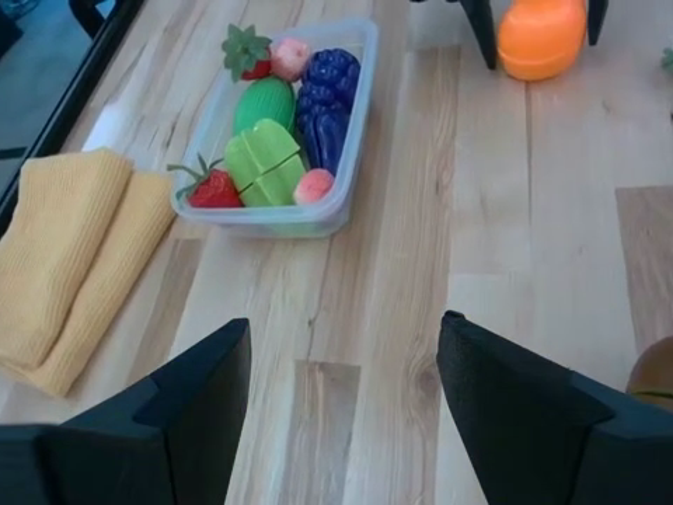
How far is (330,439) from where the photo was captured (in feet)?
0.791

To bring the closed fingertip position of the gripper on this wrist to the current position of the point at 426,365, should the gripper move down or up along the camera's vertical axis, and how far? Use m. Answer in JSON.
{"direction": "down", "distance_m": 0.040}

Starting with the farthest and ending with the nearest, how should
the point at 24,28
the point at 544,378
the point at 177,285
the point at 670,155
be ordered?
the point at 24,28
the point at 177,285
the point at 670,155
the point at 544,378

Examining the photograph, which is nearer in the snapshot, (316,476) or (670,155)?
(316,476)

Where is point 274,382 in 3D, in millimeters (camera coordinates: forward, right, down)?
(266, -37, 77)

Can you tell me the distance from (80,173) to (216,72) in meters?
0.169

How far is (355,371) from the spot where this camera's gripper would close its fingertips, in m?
0.154

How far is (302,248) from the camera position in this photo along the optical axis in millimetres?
308

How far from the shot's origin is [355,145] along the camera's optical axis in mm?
269

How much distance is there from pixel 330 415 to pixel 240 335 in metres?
0.171

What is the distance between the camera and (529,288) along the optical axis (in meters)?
0.253

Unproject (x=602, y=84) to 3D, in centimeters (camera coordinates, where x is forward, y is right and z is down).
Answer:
(30.6, 17.0, -10.8)

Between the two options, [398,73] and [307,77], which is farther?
[398,73]

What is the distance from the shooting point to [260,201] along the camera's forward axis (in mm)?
287

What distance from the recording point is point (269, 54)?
33.5 centimetres

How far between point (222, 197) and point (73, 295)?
14.6cm

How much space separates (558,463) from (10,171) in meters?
2.546

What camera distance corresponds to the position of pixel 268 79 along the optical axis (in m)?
0.337

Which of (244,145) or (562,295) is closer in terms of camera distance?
(562,295)

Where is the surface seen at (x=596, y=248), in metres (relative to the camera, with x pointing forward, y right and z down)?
(0.254, 0.138, -0.002)

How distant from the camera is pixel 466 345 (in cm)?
9.1

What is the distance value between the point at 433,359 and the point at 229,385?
182mm

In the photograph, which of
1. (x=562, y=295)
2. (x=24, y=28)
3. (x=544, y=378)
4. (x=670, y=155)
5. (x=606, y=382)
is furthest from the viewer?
(x=24, y=28)

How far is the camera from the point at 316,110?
32.2 cm

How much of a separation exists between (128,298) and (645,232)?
33.1 cm

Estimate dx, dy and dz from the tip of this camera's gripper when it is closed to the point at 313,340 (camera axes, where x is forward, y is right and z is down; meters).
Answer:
(0.163, -0.015, 0.032)

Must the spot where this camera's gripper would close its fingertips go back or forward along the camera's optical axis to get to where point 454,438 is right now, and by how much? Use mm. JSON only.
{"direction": "forward", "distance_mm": 116}
